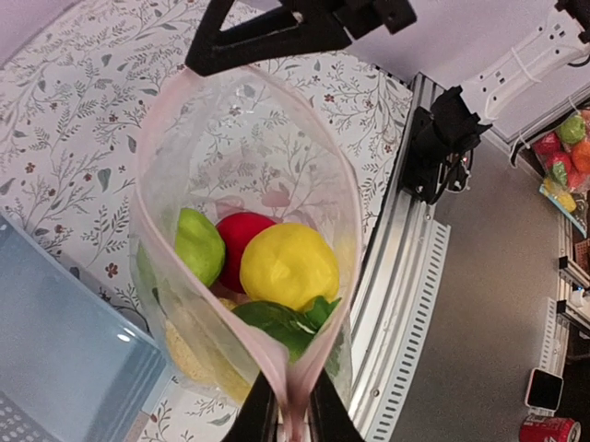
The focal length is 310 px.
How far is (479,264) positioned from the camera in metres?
0.473

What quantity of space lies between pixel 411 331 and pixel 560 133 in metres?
0.584

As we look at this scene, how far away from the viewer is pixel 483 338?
429mm

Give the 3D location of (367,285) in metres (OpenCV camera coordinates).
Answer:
(0.101, 0.093, 0.406)

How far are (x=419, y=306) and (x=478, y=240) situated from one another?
0.184m

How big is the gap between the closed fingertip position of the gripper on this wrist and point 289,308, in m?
0.105

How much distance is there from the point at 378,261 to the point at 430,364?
6.92 inches

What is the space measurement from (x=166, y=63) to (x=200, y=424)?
515 millimetres

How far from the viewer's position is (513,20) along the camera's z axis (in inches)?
15.76

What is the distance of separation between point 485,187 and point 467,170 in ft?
0.194

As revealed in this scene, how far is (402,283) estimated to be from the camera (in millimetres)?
421

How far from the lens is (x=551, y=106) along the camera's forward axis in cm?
48.8

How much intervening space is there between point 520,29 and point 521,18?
2.5cm

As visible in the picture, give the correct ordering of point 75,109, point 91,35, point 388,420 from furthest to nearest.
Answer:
point 91,35, point 75,109, point 388,420

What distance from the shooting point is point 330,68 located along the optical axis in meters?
0.526

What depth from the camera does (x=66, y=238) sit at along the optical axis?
32.1cm

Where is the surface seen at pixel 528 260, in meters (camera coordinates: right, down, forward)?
(0.487, 0.089, 0.518)

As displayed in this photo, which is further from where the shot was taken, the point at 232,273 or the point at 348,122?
the point at 348,122

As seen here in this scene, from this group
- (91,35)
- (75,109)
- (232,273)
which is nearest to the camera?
(232,273)

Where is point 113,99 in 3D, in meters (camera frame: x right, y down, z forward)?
(-0.266, -0.174, 0.396)

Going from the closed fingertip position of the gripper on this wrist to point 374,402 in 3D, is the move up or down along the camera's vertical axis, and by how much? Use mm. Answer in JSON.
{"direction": "down", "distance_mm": 193}

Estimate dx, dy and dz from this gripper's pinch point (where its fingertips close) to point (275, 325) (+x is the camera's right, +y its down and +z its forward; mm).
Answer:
(-10, 11, 81)

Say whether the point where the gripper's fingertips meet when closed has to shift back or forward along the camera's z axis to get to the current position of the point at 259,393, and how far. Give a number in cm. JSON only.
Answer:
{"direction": "back", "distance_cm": 2.0}

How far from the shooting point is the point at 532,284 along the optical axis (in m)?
0.501

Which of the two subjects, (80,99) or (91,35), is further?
(91,35)

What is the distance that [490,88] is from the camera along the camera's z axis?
33.1 cm

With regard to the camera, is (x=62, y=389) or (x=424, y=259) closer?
(x=62, y=389)
